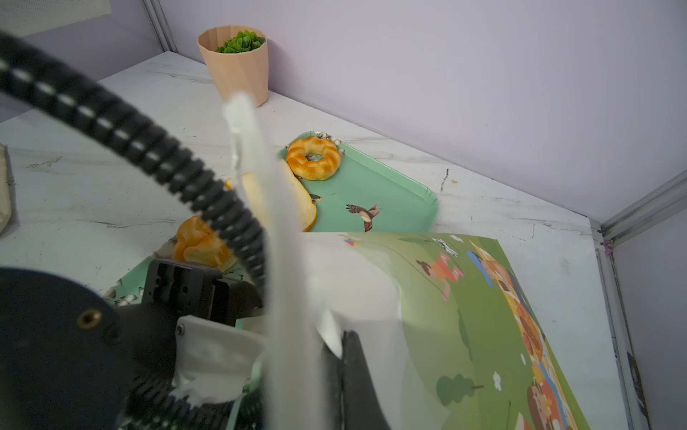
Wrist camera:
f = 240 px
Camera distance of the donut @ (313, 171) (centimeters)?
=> It's roughly 43.5 cm from the lens.
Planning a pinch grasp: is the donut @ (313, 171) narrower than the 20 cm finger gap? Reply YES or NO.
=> YES.
